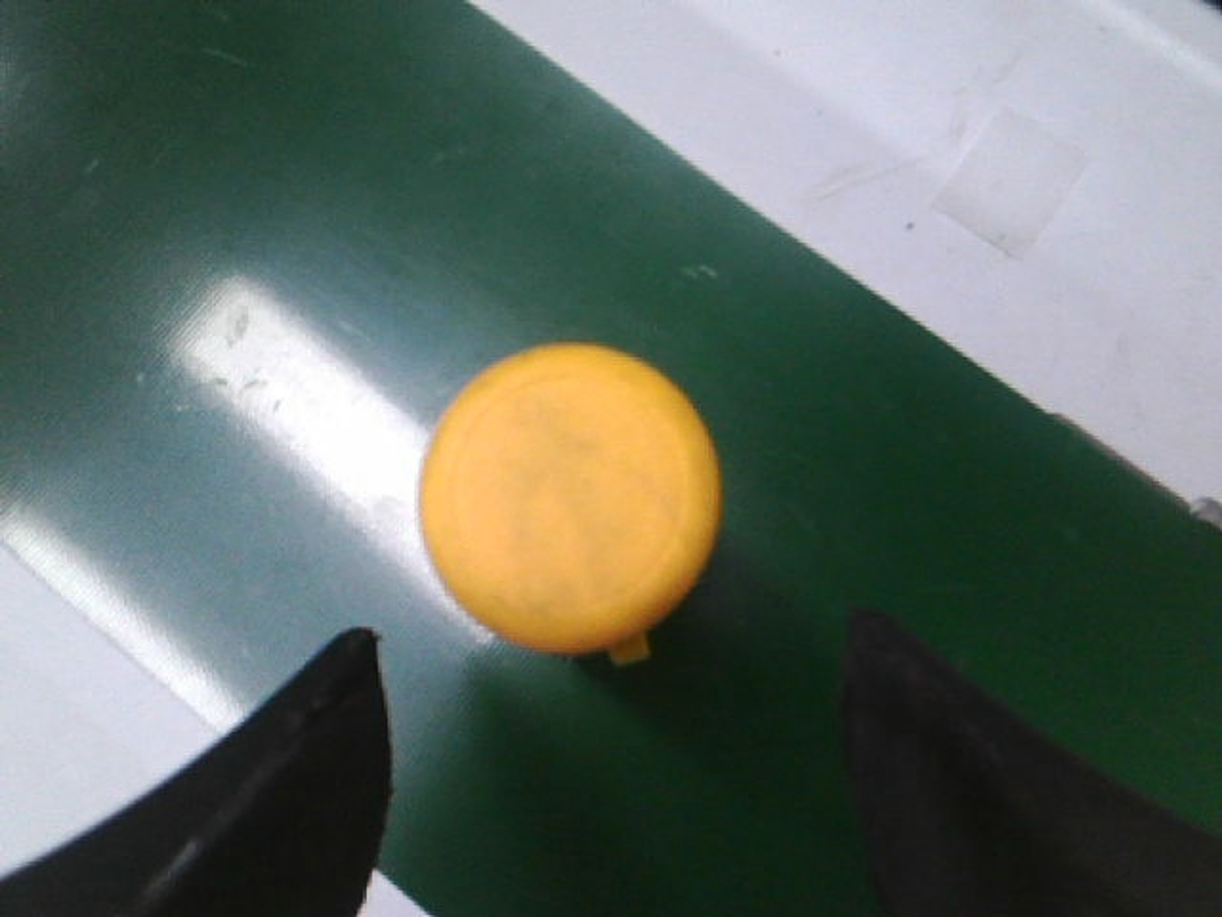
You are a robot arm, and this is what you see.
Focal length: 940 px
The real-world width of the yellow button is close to 3.9 centimeters.
